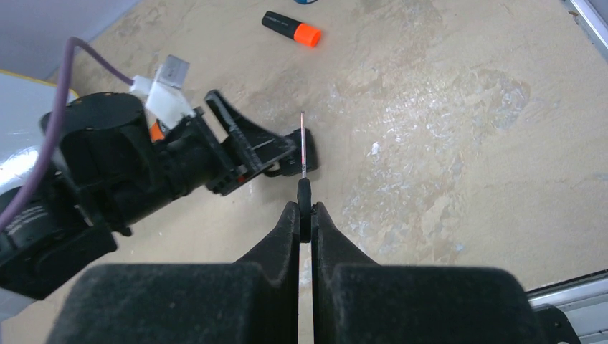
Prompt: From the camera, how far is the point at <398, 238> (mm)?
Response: 369

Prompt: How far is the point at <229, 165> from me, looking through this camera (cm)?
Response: 32.8

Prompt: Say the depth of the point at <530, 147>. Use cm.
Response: 32.9

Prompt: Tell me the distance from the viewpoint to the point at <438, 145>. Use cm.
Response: 36.6

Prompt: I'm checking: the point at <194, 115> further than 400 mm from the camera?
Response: nope

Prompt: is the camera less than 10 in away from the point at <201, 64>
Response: nope

